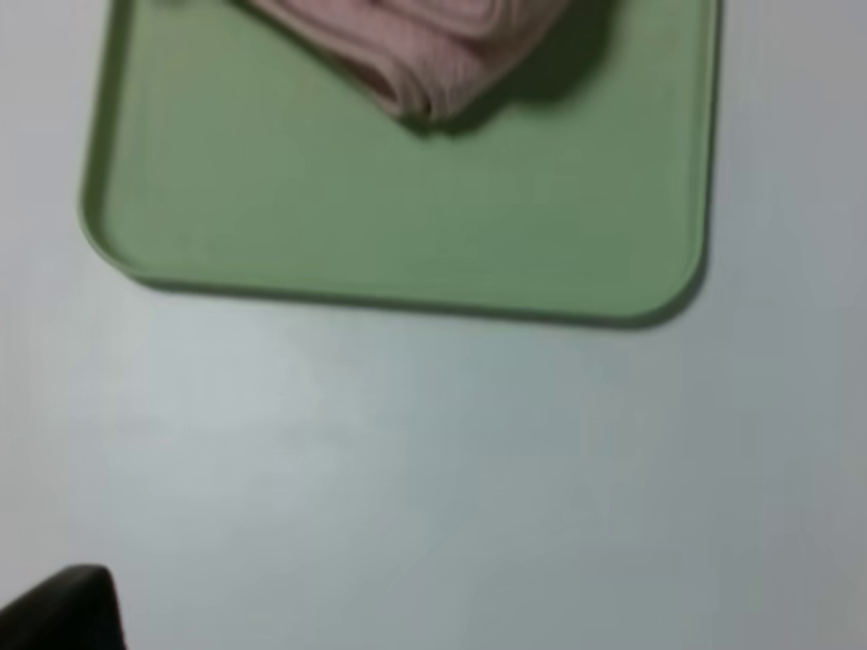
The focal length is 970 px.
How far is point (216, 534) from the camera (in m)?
0.39
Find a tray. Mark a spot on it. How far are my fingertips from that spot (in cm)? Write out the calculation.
Where the fingertips would meet: at (511, 625), depth ~ 12.4 cm
Tray: at (396, 208), depth ~ 40.3 cm
Ahead = object depth - fingertip depth = 40.3 - 12.4 = 27.9 cm
Right of the fingertips ~ -4.0 cm
Down from the fingertips ~ -10.6 cm
Distance = sqrt(ahead**2 + right**2 + down**2) = sqrt(27.9**2 + (-4.0)**2 + (-10.6)**2) = 30.1 cm
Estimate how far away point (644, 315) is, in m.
0.39
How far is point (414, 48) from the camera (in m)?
0.38
